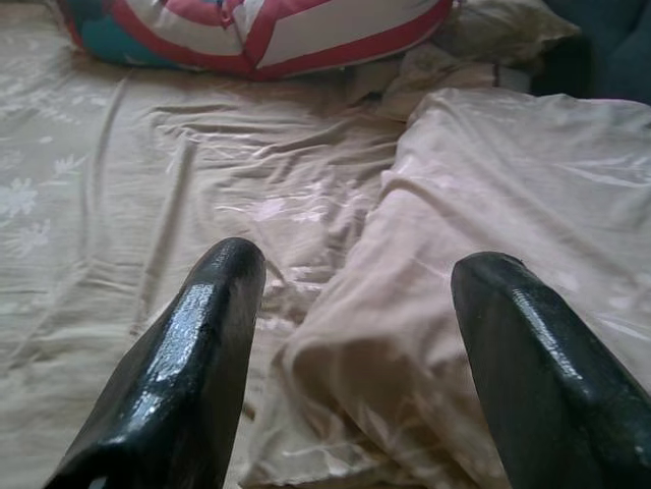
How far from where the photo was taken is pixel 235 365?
0.08m

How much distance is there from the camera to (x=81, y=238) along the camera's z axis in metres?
0.55

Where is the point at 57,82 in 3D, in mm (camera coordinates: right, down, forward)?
(-577, -349, 866)

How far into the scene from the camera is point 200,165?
0.68m

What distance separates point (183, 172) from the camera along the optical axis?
66.2 cm

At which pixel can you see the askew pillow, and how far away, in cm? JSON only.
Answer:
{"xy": [487, 205], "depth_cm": 46.3}

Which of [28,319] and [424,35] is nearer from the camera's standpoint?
[28,319]

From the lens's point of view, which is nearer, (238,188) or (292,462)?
(292,462)

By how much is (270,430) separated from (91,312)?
25.2 cm

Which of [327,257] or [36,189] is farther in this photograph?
[36,189]

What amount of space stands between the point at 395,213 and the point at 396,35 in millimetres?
424

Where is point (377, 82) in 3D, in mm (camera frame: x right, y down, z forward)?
(99, -324, 810)

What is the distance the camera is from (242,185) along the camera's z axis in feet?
2.12

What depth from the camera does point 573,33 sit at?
781 mm

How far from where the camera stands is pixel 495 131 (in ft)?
1.90

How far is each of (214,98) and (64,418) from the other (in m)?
0.64

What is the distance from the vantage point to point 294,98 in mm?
839

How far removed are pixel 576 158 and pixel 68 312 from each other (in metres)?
0.64
